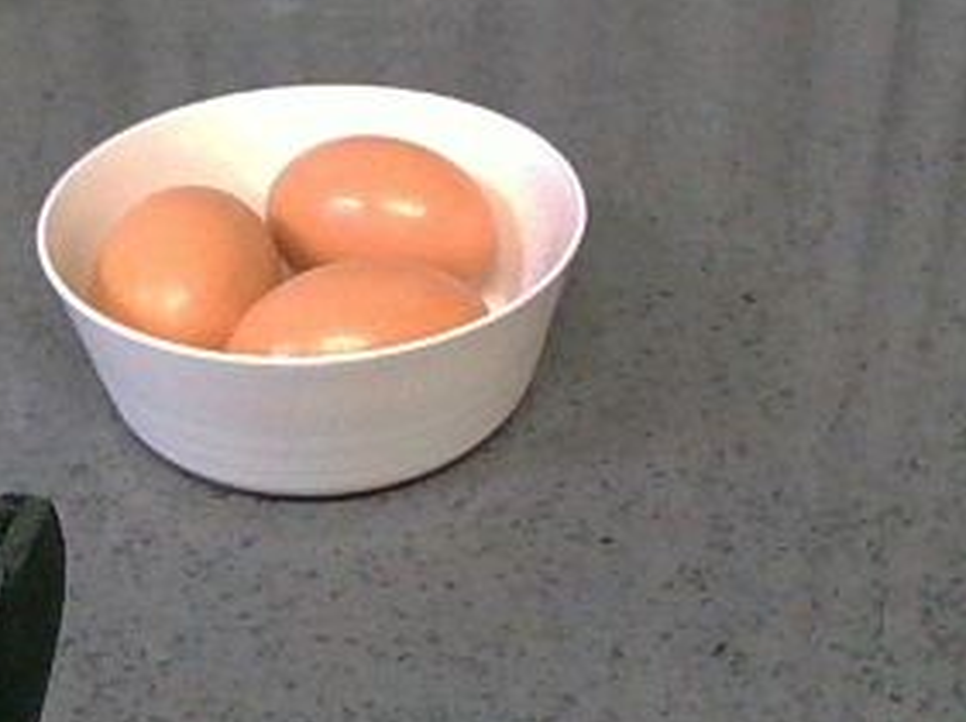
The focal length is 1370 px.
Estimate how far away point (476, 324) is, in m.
0.262
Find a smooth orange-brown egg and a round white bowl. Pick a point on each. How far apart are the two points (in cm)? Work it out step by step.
Smooth orange-brown egg: pixel (355, 197), depth ≈ 32.2 cm
Round white bowl: pixel (331, 424), depth ≈ 26.4 cm
Offset in the image plane ≈ 4.5 cm
Depth offset = 32.2 − 26.4 = 5.8 cm
Distance = √(offset in the image plane² + depth offset²) = √(4.5² + 5.8²) = 7.3 cm
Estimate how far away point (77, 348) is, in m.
0.333
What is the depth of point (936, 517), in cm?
28.5
